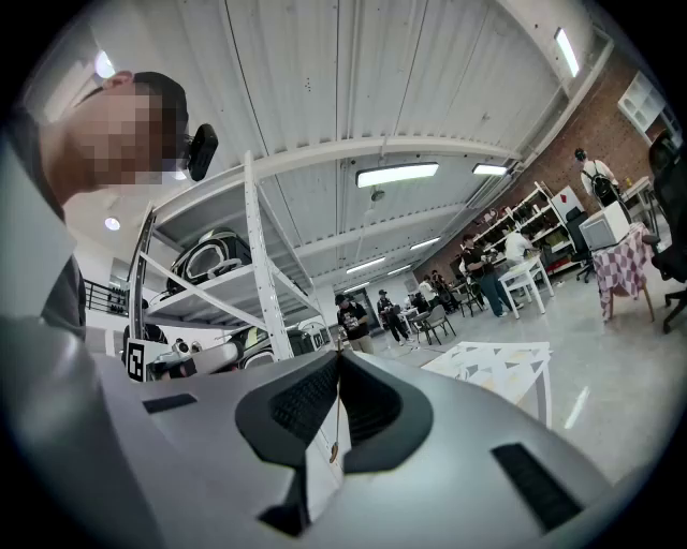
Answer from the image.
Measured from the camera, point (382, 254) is 456 cm away.
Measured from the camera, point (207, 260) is 45 cm away.
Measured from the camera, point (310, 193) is 205 cm away.
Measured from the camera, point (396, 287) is 537 cm away.
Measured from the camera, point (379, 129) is 146 cm away.
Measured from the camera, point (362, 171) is 161 cm away.
